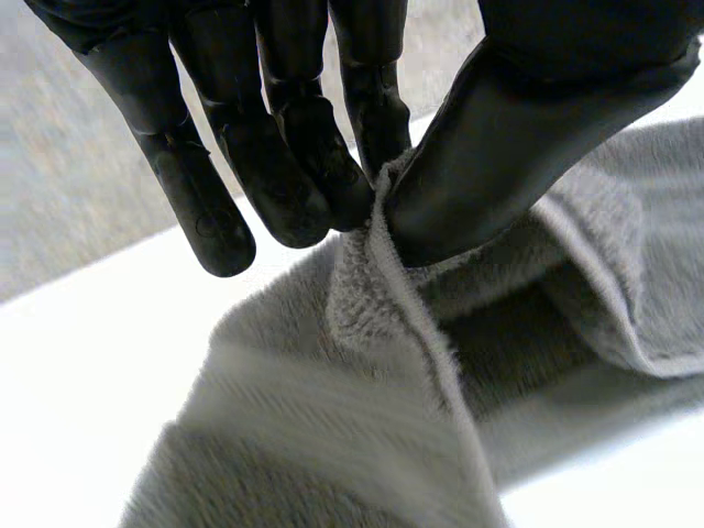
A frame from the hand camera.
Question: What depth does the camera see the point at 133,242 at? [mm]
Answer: around 622 millimetres

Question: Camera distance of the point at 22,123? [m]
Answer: around 0.529 metres

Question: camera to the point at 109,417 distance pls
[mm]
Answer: around 360 millimetres

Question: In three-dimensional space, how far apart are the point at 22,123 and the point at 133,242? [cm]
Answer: around 19.2 centimetres

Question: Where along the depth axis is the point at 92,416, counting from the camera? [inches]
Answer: around 14.4 inches

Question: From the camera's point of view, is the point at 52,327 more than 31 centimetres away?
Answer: yes

